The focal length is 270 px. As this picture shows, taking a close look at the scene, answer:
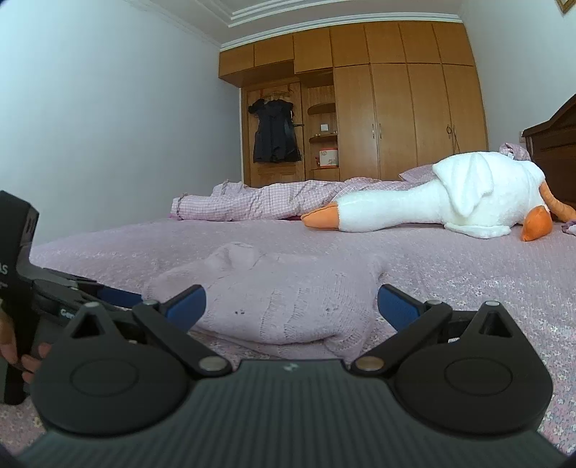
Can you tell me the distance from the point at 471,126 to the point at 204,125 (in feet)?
9.587

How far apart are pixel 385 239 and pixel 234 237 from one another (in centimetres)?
42.6

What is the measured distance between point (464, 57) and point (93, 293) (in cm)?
337.7

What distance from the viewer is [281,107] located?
124.90 inches

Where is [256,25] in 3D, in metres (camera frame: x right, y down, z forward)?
(-0.421, -2.326, 2.457)

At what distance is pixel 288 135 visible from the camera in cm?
318.7

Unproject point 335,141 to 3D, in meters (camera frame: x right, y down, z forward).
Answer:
(0.513, -0.998, 3.063)

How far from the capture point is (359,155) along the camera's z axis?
2638mm

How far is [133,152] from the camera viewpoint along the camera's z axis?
74.64 inches

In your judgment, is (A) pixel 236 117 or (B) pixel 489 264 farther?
(A) pixel 236 117

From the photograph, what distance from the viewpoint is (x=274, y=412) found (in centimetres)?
4.3

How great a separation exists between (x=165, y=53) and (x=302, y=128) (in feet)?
6.277

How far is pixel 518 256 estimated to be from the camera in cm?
42.0

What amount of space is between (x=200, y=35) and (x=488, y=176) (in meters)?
3.262

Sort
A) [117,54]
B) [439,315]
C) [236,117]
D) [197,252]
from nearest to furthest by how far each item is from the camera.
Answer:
1. [439,315]
2. [197,252]
3. [117,54]
4. [236,117]

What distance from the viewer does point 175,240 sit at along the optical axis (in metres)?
0.758

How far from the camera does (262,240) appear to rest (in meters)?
0.735

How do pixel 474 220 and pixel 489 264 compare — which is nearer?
pixel 489 264

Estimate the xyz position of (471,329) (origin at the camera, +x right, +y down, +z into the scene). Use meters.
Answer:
(0.054, 0.032, 0.063)

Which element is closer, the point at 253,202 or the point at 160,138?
the point at 253,202

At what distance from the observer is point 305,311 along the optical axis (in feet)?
0.705

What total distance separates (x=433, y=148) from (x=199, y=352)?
2853mm

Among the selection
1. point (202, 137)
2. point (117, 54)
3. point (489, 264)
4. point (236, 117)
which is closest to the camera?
point (489, 264)
